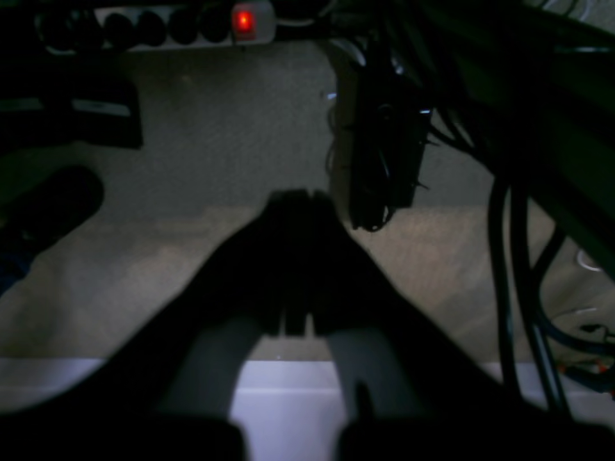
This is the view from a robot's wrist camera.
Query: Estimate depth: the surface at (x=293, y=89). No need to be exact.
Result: 0.60 m
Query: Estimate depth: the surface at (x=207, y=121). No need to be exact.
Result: 0.63 m
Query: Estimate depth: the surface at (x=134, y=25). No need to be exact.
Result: 0.41 m
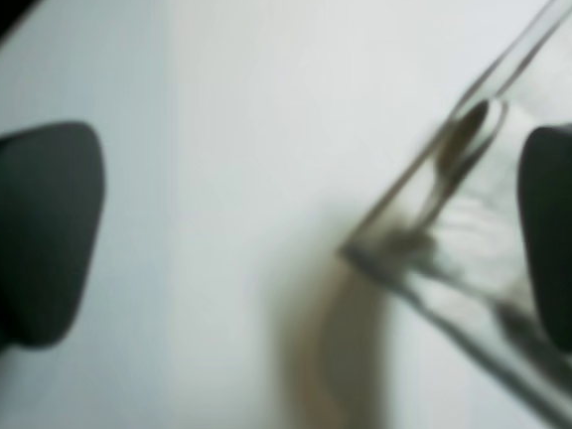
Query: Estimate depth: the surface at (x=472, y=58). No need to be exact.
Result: 0.17 m
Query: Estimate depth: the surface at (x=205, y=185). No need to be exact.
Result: 0.17 m
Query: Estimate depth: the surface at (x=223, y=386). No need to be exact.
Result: 0.17 m
